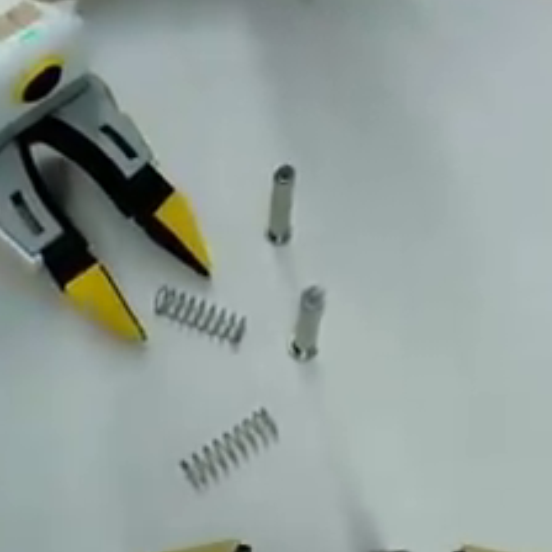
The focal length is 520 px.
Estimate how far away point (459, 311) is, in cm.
31.4
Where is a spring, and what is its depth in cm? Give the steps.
Pixel: (252, 437)
Opposite edges: (187, 479), (273, 421)
Apparent size = √((273 − 187)² + (479 − 421)²) = 104 px
Physical size ≈ 5.4 cm
Distance from the camera = focal length × physical size ÷ apparent size = 520 × 5.4 ÷ 104 = 27.0 cm
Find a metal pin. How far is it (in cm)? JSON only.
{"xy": [311, 304], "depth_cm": 23.6}
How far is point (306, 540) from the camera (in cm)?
24.2
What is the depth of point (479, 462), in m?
0.274
